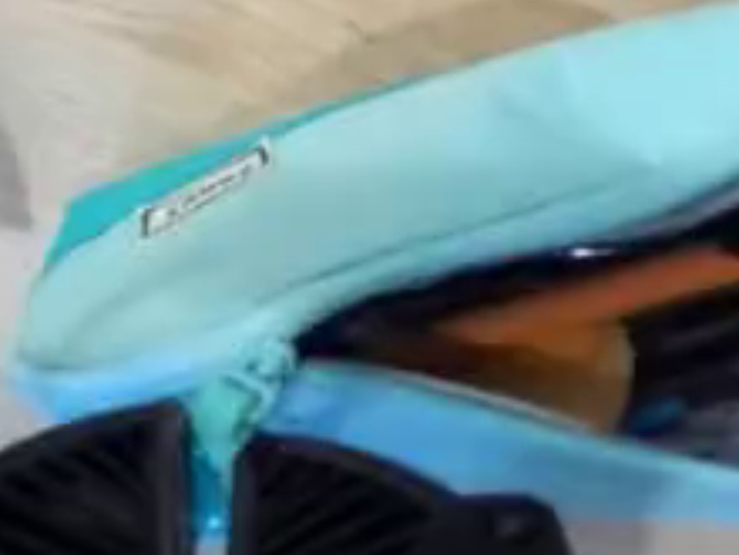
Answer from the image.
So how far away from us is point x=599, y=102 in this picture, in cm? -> Around 24.1cm.
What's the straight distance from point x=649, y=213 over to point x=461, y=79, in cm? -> About 4.5cm apart.
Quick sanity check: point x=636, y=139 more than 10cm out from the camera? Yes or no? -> Yes.
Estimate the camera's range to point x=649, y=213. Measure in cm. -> Roughly 23.9cm.
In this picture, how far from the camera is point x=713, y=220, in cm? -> I'd estimate 26.2cm.
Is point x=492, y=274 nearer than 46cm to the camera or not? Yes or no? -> Yes.
